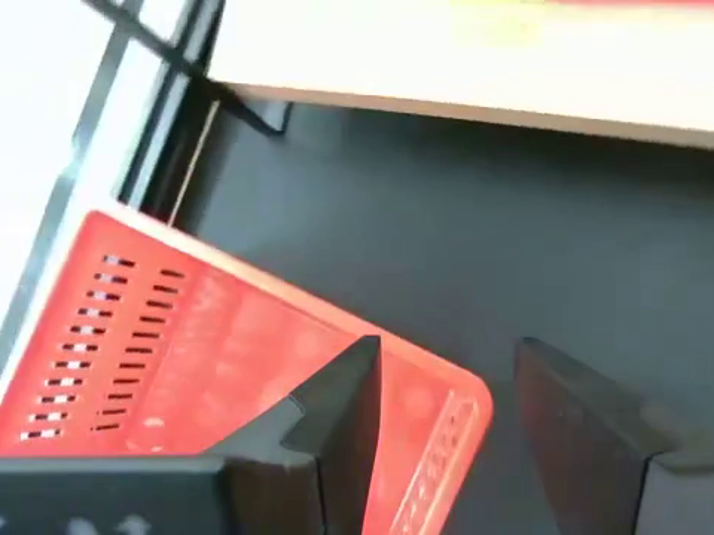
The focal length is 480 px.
Which is at less depth: the red basket near (223,357) or the shelf near (551,67)? The shelf
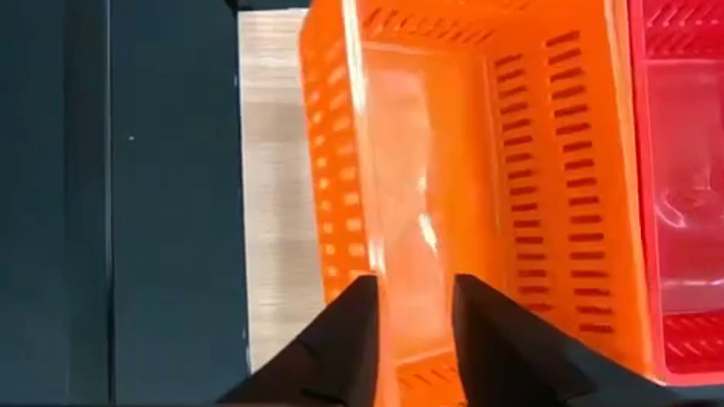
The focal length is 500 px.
Which is at less depth: the surface at (136,39) or the surface at (330,406)? The surface at (330,406)
